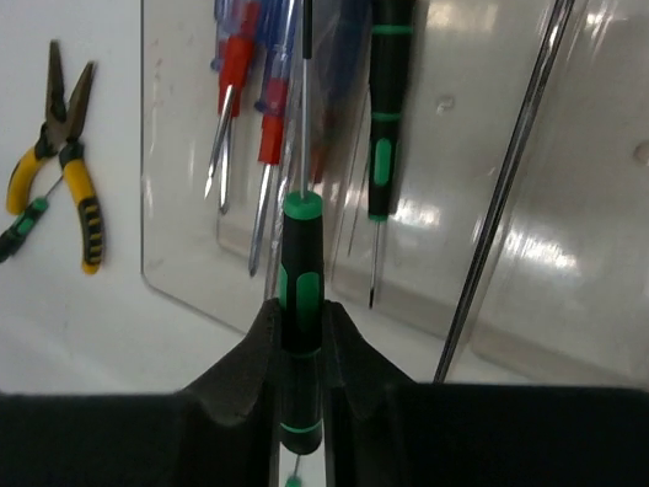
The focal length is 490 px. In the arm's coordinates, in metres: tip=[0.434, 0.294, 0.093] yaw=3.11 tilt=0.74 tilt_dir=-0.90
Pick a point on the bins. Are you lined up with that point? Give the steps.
Bins: pixel (596, 186)
Going straight down, the gripper lands at: (410, 230)
Gap right in the image ≈ 0.074 m
Gap up in the image ≈ 0.028 m
Image right, in the arm's axes = (cos(yaw), sin(yaw)) = (cos(3.11), sin(3.11)) = (-1.000, 0.032)
Image up, in the arm's axes = (-sin(yaw), cos(yaw)) = (-0.032, -1.000)
Move = gap right · image right + gap up · image up = 0.074 · (-1.000, 0.032) + 0.028 · (-0.032, -1.000) = (-0.075, -0.026) m
New position = tip + move = (0.434, 0.294) + (-0.075, -0.026) = (0.359, 0.268) m
Distance to move = √((-0.075)² + (-0.026)²) = 0.079 m
Lined up (within 0.02 m)? 0.079 ≥ 0.02, so no
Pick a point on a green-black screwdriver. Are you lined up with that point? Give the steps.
Green-black screwdriver: pixel (301, 247)
Going straight down, the gripper lands at: (410, 230)
Gap right in the image ≈ 0.006 m, ignoring height (the point only appears left of the landing spot because of the viewpoint)
Gap up in the image ≈ 0.025 m, ignoring height (the point only appears below the landing spot because of the viewpoint)
Image right, in the arm's axes = (cos(yaw), sin(yaw)) = (cos(3.11), sin(3.11)) = (-1.000, 0.032)
Image up, in the arm's axes = (-sin(yaw), cos(yaw)) = (-0.032, -1.000)
Move = gap right · image right + gap up · image up = 0.006 · (-1.000, 0.032) + 0.025 · (-0.032, -1.000) = (-0.007, -0.025) m
New position = tip + move = (0.434, 0.294) + (-0.007, -0.025) = (0.427, 0.269) m
Distance to move = √((-0.007)² + (-0.025)²) = 0.026 m
Lined up (within 0.02 m)? 0.026 ≥ 0.02, so no
